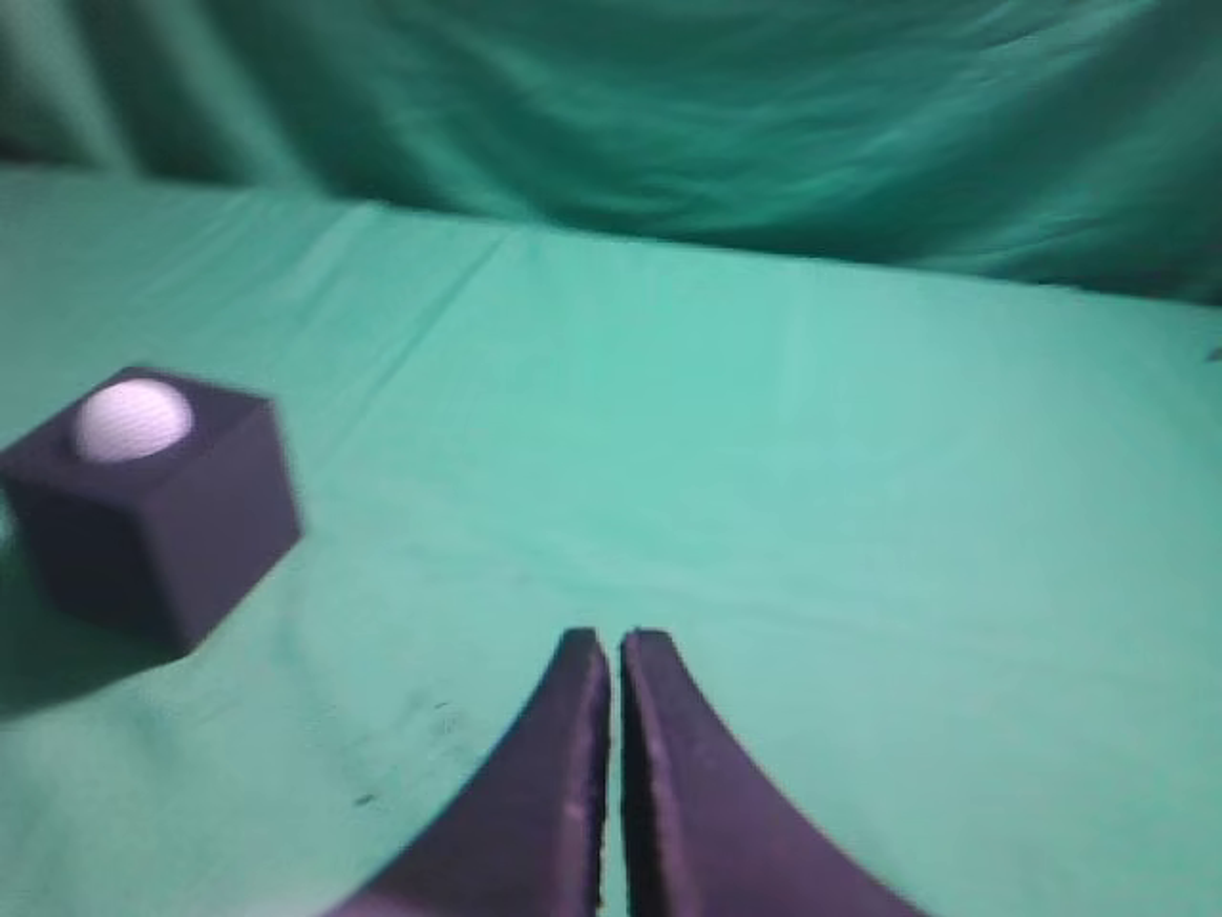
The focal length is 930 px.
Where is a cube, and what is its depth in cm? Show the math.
Location: (161, 512)
Edges: (42, 586), (277, 428)
Size in the image = sqrt((277 - 42)^2 + (586 - 428)^2) = 283 px
True size ≈ 12.1 cm
Distance = focal length * true size / size in the image = 930 * 12.1 / 283 = 39.8 cm
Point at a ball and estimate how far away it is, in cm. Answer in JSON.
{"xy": [130, 419], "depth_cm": 38.1}
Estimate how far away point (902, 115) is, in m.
0.655
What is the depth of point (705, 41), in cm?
66.3
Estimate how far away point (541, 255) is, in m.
0.710
